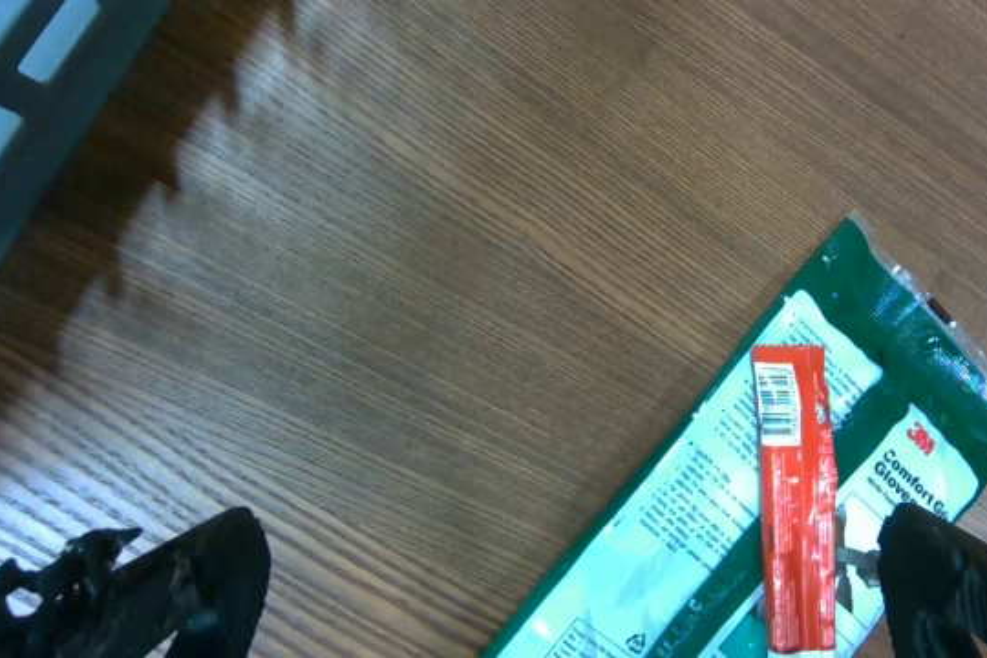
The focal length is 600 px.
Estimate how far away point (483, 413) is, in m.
0.228
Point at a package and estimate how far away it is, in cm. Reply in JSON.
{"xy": [651, 591], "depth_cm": 23.2}
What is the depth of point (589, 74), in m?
0.234
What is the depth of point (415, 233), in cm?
22.1
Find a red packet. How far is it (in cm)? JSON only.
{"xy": [797, 454], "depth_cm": 22.8}
